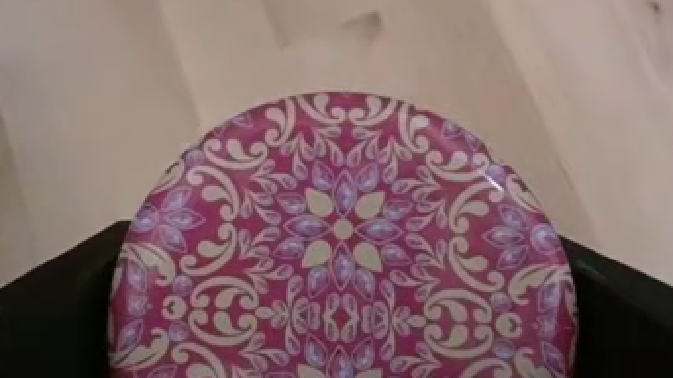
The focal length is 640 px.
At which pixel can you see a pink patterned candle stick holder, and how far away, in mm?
[346,296], 83 mm

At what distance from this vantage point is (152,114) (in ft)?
0.955

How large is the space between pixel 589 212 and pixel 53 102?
0.813ft

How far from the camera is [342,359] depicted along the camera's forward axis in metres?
0.083

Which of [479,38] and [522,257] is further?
[479,38]

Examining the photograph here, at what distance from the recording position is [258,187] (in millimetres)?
85

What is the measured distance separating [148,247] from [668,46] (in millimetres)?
271

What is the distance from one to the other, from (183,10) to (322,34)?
0.225 feet

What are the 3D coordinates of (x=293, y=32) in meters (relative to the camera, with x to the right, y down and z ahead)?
(-0.021, -0.073, 0.292)

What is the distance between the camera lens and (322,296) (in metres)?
0.083

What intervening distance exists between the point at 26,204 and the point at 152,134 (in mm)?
70

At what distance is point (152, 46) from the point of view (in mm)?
294

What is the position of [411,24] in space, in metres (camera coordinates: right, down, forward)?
(0.033, -0.075, 0.290)

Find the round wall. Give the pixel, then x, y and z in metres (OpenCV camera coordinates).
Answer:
(124, 312), at (-0.027, 0.016, 0.080)

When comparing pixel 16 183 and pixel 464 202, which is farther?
pixel 16 183

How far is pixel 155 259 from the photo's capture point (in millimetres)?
81

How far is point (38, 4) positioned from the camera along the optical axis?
0.982 feet

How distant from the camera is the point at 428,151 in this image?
0.088 meters
